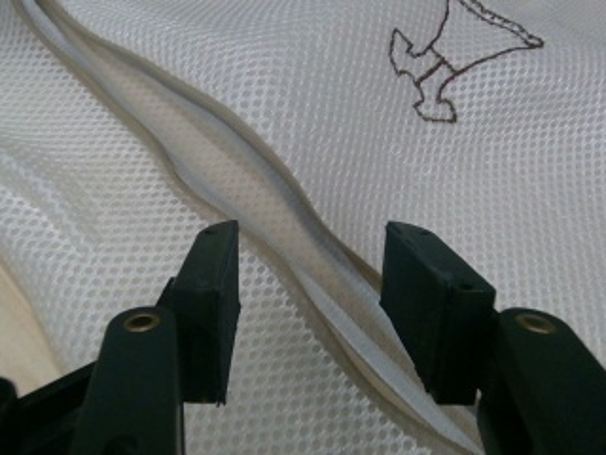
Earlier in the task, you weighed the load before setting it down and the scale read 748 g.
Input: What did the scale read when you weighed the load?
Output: 748 g
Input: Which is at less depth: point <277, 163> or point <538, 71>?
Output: point <277, 163>
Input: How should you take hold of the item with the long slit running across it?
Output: Gently pinch one edge of the slit
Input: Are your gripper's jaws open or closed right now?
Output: Open
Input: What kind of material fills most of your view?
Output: White mesh fabric
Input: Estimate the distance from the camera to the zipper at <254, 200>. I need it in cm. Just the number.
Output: 16.2
